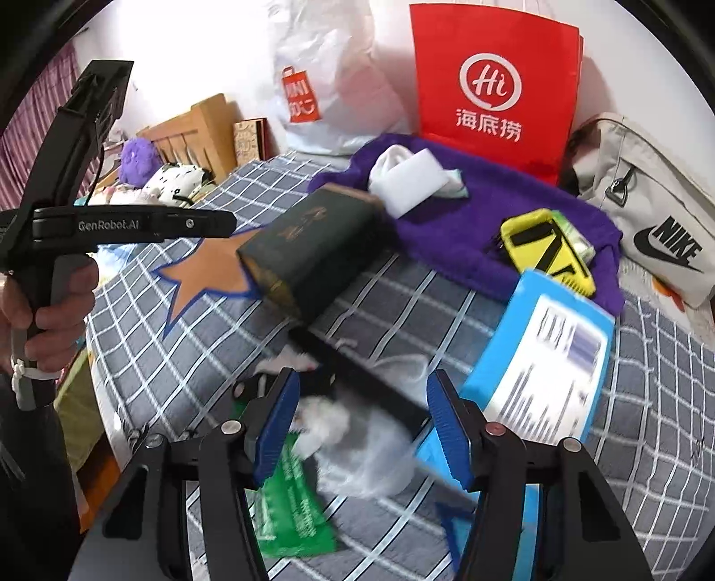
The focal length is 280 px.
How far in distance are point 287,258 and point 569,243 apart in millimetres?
263

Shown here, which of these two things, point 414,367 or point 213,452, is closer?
point 213,452

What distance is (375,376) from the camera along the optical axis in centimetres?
19.6

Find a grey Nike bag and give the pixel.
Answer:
(662, 224)

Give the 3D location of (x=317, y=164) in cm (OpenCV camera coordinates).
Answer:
(-7.7, -23.5, 41.7)

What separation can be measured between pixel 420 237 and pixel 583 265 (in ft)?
0.54

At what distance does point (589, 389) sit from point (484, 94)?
0.36m

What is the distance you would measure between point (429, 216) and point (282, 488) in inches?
11.93

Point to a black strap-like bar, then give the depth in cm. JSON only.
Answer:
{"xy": [358, 380], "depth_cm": 19.5}

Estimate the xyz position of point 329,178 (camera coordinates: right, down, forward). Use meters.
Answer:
(-0.040, -0.148, 0.298)

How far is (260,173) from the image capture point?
42.1 cm

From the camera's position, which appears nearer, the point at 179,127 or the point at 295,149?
the point at 295,149

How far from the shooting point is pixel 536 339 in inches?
5.65

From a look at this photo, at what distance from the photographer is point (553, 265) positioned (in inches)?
8.49

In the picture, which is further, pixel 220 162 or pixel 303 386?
pixel 220 162

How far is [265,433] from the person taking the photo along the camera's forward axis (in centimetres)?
7.4

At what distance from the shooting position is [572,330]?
14.2 cm

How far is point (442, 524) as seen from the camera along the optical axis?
0.13 m

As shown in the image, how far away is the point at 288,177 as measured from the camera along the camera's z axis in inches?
15.91
